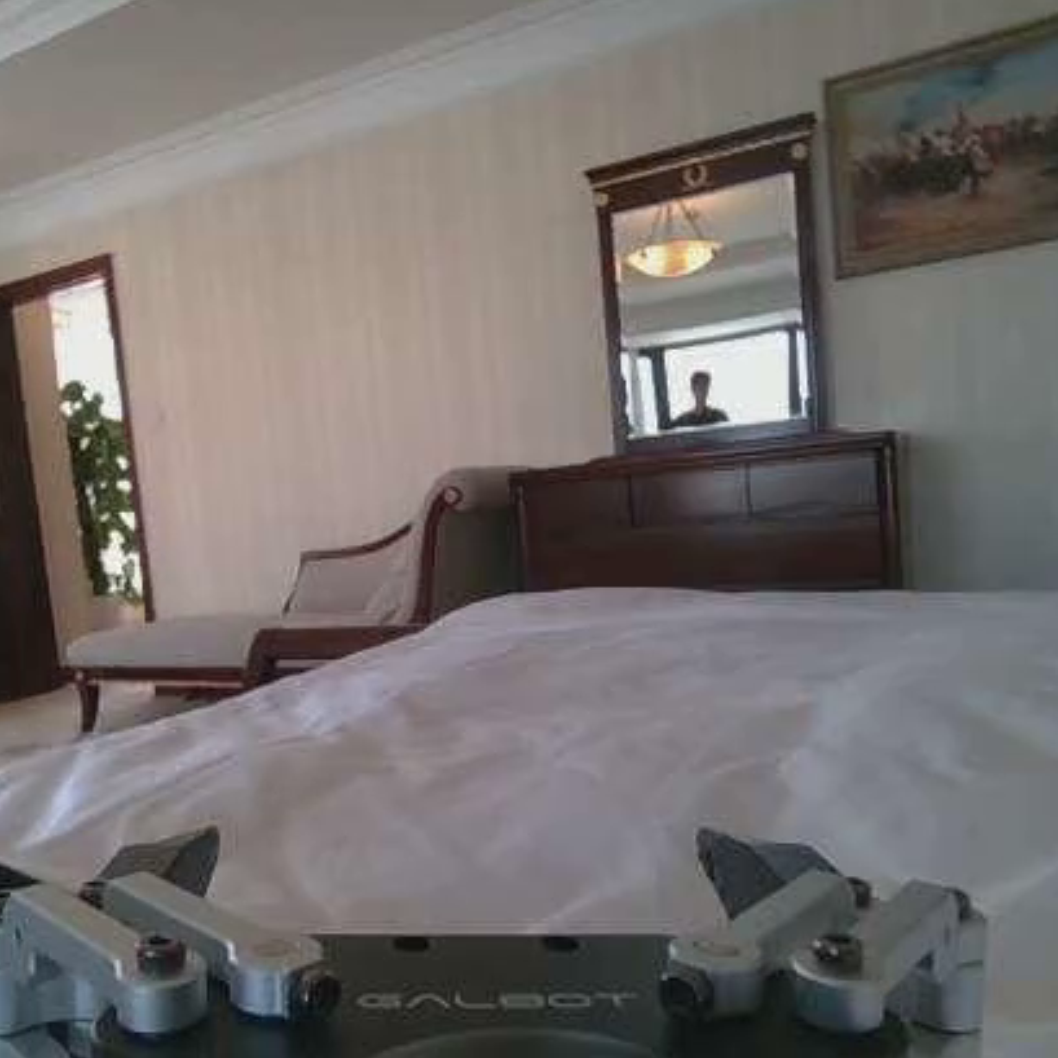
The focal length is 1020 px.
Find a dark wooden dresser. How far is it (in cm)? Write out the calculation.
Location: (777, 516)
Endpoints: (518, 510), (896, 510)
Apparent size = 896 - 518 = 378 px
Real size: about 112.1 cm
Depth = focal length * real size / apparent size = 1020 * 112.1 / 378 = 302.5 cm
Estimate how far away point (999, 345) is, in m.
3.00
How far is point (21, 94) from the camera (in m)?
3.75
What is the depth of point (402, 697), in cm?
95.0
